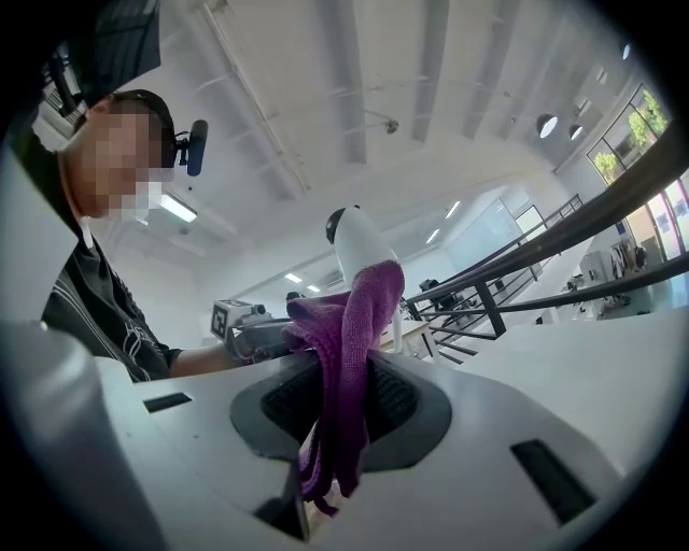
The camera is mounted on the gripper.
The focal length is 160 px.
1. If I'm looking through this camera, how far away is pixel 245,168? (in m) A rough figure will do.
It's 2.0 m away.
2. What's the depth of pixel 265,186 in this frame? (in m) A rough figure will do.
Depth: 2.4 m.
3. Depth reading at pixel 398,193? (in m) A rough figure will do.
The depth is 2.8 m.
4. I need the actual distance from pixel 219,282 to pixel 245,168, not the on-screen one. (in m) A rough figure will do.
That's roughly 2.1 m.
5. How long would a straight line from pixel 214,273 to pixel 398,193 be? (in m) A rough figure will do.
I'd say 3.9 m.
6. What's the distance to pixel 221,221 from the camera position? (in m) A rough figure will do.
That's 2.4 m.
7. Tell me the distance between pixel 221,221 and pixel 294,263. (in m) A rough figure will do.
That's roughly 1.6 m.
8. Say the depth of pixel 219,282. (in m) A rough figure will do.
Its depth is about 2.7 m.
